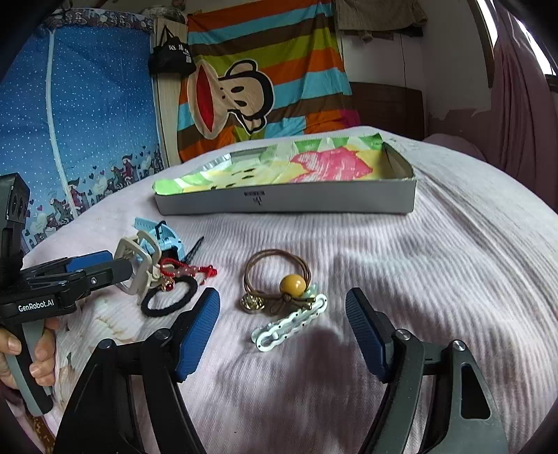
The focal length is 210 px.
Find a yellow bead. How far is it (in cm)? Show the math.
Pixel: (293, 284)
Edge pixels: (281, 281), (305, 289)
Size in the image = √((305 − 281)² + (289 − 281)²) = 25 px
Actual size ≈ 1.7 cm
Depth = focal length × actual size ÷ size in the image = 210 × 1.7 ÷ 25 = 14.3 cm
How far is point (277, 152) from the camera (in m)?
0.425
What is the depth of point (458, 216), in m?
0.153
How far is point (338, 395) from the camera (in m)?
0.084
